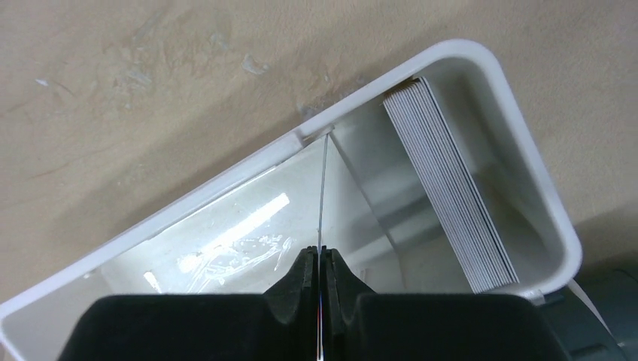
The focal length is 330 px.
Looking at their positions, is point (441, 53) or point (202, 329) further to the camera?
point (441, 53)

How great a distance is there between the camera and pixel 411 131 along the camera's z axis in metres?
0.120

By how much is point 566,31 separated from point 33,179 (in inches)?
12.74

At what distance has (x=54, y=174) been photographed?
0.214 metres

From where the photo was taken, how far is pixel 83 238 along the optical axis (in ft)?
0.735

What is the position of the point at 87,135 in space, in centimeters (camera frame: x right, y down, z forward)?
(-14.9, -3.0, 20.3)

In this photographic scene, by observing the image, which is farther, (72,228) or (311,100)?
(72,228)

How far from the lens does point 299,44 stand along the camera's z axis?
171mm

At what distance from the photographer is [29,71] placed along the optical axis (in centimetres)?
19.8

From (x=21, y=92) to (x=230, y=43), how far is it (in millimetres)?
143

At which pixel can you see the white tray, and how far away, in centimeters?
[527,150], 10.8 centimeters

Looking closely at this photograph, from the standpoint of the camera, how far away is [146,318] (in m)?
0.033

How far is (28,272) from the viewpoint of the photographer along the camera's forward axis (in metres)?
0.239

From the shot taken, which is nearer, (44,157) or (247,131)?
(247,131)

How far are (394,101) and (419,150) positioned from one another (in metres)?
0.020

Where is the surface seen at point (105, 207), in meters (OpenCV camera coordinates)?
(-0.145, 0.015, 0.214)

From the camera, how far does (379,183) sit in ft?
0.579

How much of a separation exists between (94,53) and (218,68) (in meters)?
0.078
